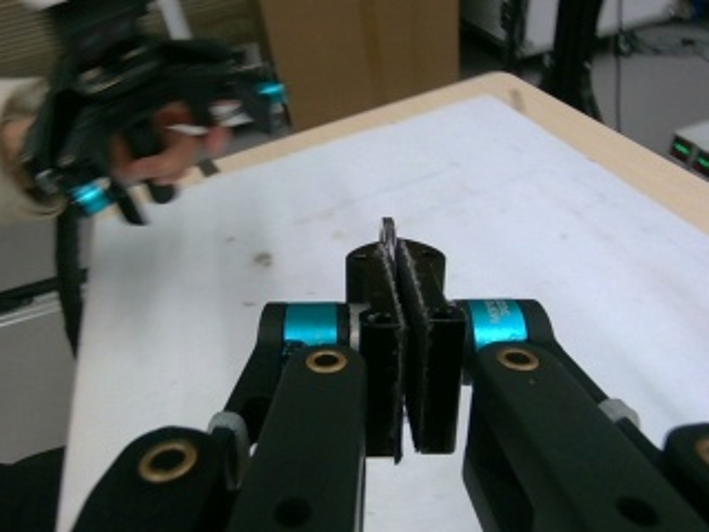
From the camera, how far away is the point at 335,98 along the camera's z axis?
6.586 feet

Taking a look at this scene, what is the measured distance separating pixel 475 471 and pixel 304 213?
424 millimetres

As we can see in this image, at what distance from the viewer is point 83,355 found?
15.46 inches

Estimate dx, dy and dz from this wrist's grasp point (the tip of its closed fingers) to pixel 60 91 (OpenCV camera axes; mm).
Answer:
(-168, -105, 146)

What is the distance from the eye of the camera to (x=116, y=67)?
0.271 meters

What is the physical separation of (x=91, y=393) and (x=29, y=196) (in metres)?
0.153

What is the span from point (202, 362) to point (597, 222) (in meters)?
0.343

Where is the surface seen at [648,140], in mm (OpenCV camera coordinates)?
(947, -405, 1574)

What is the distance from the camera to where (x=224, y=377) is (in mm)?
352

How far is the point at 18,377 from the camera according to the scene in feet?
4.015

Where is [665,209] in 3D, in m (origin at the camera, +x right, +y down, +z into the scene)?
(0.262, -0.048, 0.411)

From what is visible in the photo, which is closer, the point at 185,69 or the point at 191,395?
the point at 185,69

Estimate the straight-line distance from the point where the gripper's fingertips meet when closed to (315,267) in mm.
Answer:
317

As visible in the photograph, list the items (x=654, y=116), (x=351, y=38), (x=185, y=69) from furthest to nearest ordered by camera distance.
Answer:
(x=351, y=38) > (x=654, y=116) > (x=185, y=69)

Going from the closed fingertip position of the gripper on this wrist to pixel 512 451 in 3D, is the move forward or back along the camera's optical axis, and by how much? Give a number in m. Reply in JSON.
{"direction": "back", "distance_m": 0.052}

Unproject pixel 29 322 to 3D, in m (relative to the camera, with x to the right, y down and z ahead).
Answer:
(-0.957, 0.167, 1.378)

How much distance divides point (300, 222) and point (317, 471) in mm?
435

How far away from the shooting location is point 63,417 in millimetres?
1117

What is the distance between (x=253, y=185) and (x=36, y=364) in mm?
1080

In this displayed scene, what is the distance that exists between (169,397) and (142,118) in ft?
0.641

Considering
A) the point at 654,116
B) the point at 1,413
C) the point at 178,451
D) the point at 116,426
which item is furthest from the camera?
the point at 654,116

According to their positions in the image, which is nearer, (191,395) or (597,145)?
(191,395)

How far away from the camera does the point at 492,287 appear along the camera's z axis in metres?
0.377

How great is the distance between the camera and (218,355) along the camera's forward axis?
1.210 feet

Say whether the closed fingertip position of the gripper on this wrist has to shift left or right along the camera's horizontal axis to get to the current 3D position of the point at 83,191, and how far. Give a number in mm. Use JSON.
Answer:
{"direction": "left", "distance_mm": 141}

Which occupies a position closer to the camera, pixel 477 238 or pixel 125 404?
pixel 125 404

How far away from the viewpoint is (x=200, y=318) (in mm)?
402
